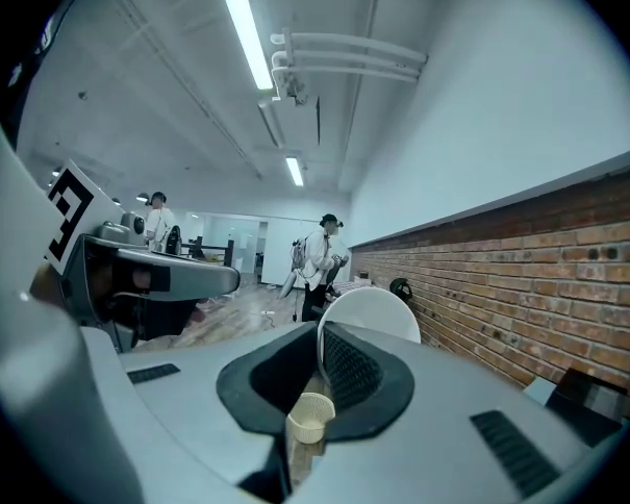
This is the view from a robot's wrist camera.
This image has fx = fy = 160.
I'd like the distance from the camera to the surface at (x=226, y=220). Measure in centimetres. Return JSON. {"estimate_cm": 491.9}
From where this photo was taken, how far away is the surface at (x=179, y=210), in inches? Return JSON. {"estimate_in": 181.6}
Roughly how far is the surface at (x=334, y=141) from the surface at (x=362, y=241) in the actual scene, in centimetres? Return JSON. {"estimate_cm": 193.5}
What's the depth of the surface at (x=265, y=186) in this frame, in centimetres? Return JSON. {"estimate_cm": 468.6}
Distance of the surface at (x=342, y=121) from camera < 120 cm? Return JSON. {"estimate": false}
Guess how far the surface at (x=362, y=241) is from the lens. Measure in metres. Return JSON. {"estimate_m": 2.714}
